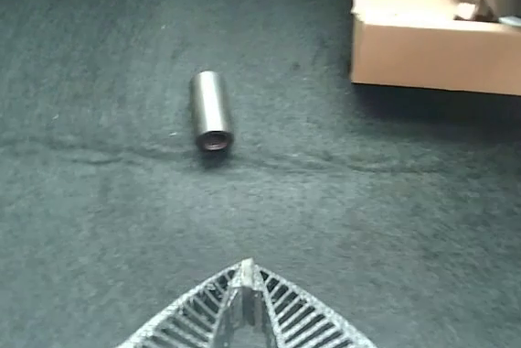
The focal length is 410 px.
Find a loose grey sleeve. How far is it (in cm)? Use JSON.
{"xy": [212, 110], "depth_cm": 18.1}
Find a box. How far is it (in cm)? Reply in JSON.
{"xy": [456, 61], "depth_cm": 18.4}
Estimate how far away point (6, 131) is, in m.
0.192
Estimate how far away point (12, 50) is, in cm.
21.1
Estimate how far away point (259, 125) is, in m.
0.194
